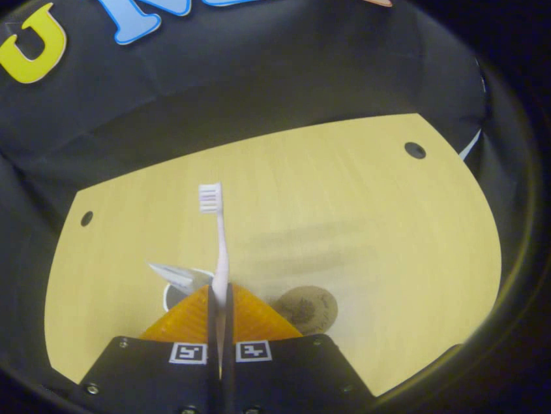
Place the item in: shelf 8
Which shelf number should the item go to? Shelf 8
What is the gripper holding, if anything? A white toothbrush
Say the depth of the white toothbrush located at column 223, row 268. 5.2 in, roughly.
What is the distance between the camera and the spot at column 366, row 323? I'd estimate 9.1 in.
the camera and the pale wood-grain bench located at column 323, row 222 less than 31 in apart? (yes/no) Yes.
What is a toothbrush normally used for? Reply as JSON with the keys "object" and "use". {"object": "toothbrush", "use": "cleaning teeth"}
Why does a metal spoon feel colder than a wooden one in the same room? Metal conducts heat away from your hand faster than wood does.
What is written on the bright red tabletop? The tabletop is light wood, not red.
